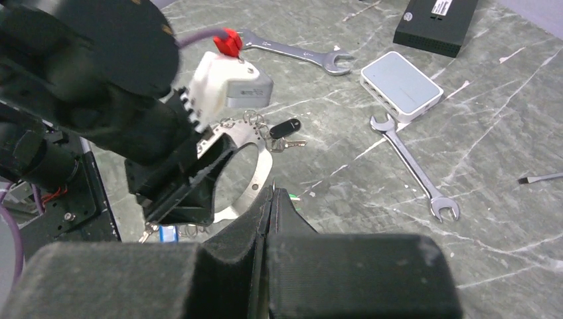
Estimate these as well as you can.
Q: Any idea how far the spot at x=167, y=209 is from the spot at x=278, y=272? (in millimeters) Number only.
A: 244
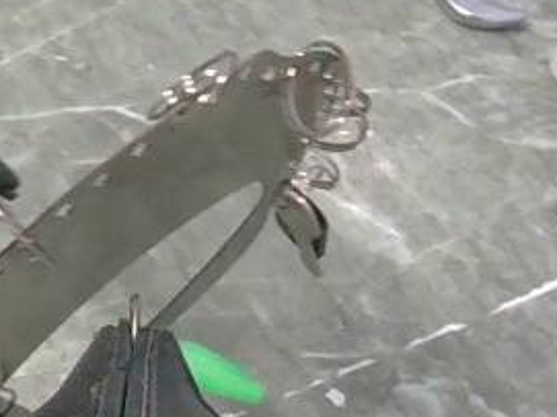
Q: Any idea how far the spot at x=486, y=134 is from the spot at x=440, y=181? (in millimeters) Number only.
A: 34
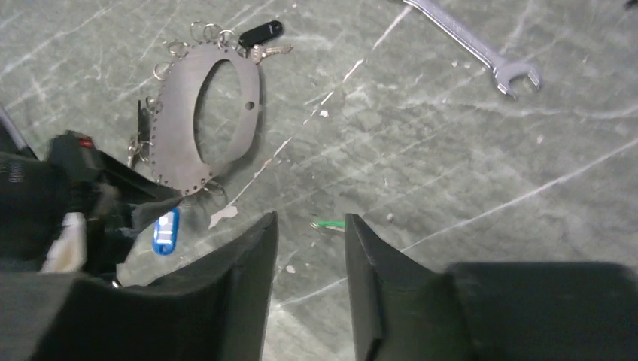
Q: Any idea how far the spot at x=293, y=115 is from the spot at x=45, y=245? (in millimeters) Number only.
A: 206
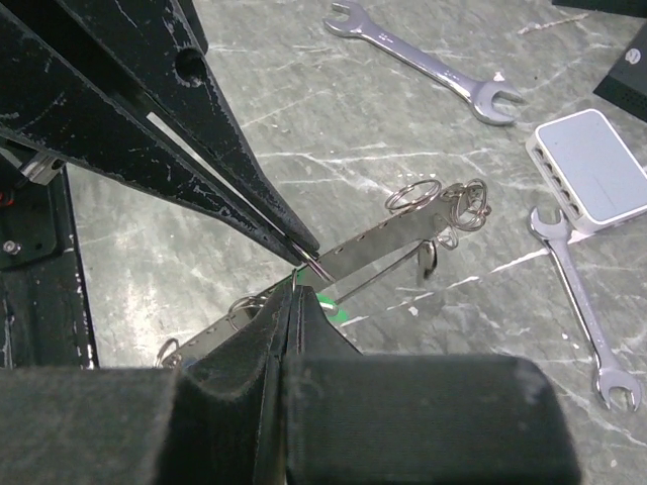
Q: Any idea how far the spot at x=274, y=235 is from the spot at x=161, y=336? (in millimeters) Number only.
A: 253
